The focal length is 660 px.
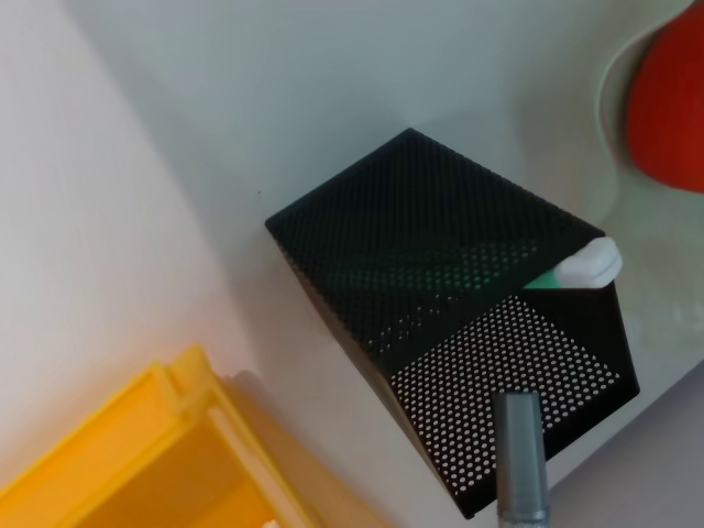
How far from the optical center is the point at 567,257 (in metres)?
0.180

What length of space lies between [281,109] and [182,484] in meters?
0.162

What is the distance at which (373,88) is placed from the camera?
0.254 m

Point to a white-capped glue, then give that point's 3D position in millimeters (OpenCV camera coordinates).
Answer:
(583, 264), at (59, 0, 177)

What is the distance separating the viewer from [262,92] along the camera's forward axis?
23.7cm

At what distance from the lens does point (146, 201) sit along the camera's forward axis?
0.237m

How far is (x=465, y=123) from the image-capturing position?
278mm

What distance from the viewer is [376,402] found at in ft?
1.069

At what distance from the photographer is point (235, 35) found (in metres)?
0.225

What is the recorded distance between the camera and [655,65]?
0.937 ft

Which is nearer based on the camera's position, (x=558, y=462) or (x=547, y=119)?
(x=547, y=119)

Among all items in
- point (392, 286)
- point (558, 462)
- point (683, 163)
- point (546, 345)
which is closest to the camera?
point (392, 286)

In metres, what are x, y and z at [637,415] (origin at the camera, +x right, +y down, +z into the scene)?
(0.176, 0.095, 0.427)

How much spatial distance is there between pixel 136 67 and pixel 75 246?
0.215 feet

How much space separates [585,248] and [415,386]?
0.331 feet

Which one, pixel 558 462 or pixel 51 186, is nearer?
pixel 51 186

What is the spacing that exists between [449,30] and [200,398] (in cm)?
16.4

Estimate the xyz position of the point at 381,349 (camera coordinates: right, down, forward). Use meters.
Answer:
(0.006, 0.023, 0.182)
